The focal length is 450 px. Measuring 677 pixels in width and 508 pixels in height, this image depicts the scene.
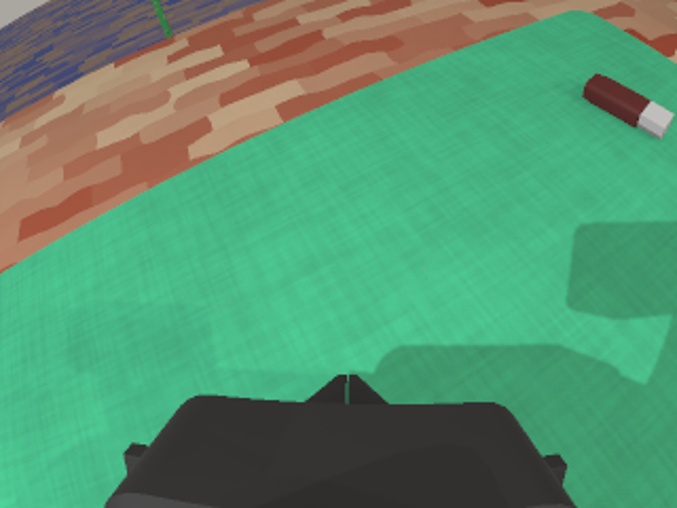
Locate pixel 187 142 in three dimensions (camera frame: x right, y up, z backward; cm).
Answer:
(-8.6, 6.1, -23.9)

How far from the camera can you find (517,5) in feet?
0.911

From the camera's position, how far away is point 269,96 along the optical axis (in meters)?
0.251

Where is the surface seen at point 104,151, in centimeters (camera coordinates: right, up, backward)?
(-14.6, 6.1, -25.0)

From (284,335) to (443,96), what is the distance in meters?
0.151

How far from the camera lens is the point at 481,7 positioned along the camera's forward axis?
0.920ft

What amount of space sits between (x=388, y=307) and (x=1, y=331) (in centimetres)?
19.3

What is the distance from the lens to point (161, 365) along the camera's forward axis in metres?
0.165

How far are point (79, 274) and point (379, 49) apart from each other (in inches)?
8.56

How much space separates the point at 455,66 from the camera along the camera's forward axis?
0.241 m

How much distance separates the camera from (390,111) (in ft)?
0.743

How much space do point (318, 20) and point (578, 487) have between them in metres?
0.318

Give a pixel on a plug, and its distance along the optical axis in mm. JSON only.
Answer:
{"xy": [627, 104], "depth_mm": 189}

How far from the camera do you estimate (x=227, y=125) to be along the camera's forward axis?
242mm

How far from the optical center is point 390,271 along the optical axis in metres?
0.174
